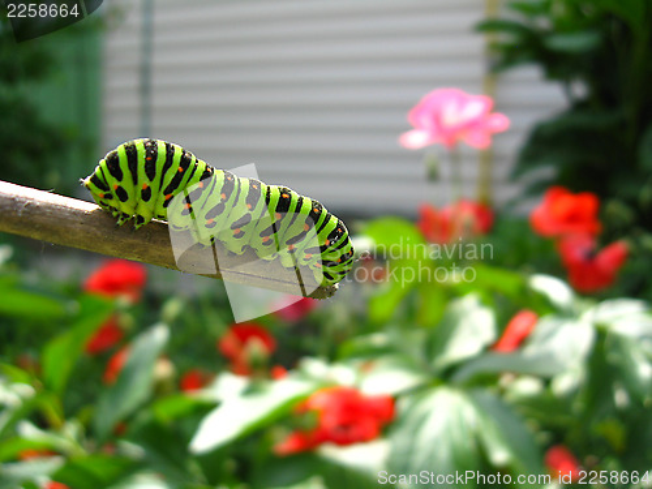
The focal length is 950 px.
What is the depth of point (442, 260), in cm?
63.6
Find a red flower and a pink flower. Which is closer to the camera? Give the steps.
Red flower: at (339, 419), depth ≈ 49.0 cm
Pink flower: at (453, 120), depth ≈ 59.7 cm
Compare the depths: 49.0 < 59.7
Closer to the camera: red flower
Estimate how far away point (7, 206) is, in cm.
29.1
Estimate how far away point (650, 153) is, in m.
0.72
